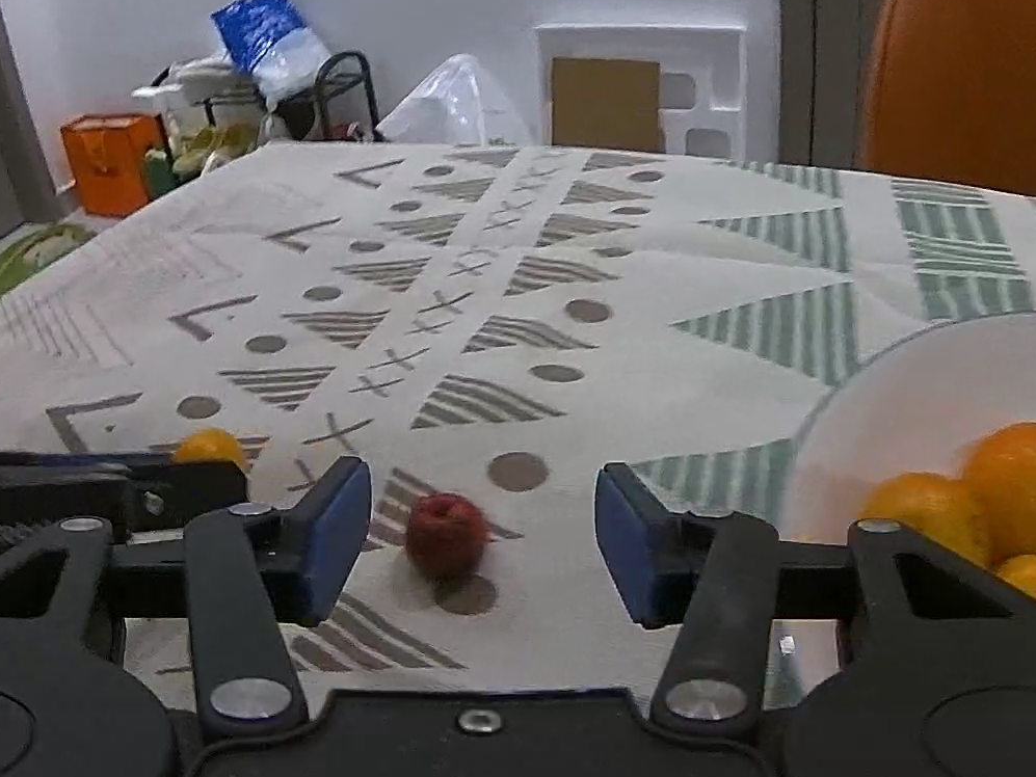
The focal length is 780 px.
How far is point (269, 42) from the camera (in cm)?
183.3
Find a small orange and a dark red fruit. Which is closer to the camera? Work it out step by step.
Small orange: pixel (1027, 474), depth ≈ 16.0 cm
Dark red fruit: pixel (444, 530), depth ≈ 20.8 cm
Depths: 16.0 < 20.8
Answer: small orange
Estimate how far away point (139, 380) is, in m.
0.310
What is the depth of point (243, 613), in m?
0.069
